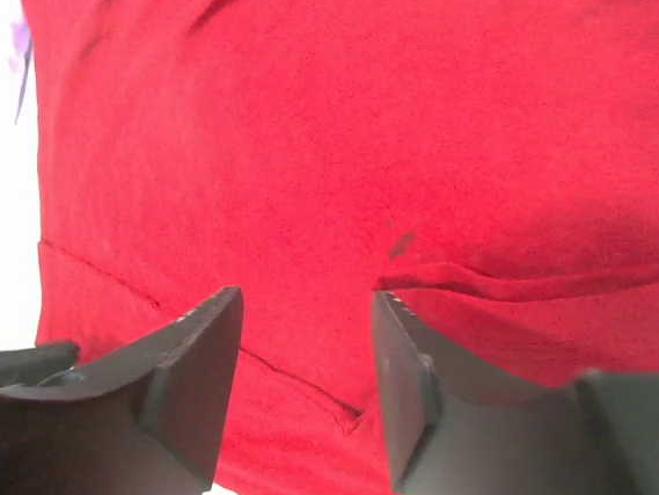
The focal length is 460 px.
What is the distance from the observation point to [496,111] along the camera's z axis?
0.607ft

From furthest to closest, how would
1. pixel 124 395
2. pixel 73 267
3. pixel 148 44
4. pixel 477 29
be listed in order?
pixel 73 267, pixel 148 44, pixel 477 29, pixel 124 395

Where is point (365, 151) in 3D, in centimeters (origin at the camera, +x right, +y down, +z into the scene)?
(1.7, -4.7, 22.3)

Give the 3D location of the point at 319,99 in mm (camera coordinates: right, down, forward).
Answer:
(-6, -77, 236)

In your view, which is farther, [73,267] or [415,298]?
[73,267]

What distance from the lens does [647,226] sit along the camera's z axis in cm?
15.9

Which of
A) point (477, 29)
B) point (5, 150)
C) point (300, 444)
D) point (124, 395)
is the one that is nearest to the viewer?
point (124, 395)

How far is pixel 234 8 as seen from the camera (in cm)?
26.4

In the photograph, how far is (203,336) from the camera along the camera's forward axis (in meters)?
0.103

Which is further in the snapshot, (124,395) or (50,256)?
(50,256)

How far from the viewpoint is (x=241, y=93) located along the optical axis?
0.882 ft

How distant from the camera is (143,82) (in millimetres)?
328

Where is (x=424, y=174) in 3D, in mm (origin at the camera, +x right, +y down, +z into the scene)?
(43, -33, 206)

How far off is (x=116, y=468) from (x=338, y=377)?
0.647 ft

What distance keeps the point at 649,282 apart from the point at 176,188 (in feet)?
0.908

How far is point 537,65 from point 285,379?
21.0 centimetres

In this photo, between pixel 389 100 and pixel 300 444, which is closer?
pixel 389 100

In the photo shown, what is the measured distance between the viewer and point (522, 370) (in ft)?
0.625

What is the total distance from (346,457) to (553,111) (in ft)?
0.657

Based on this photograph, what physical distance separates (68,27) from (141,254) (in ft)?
0.680

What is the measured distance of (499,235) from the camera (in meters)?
0.190

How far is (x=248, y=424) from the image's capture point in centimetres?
30.1

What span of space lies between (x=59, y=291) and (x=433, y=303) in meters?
0.402
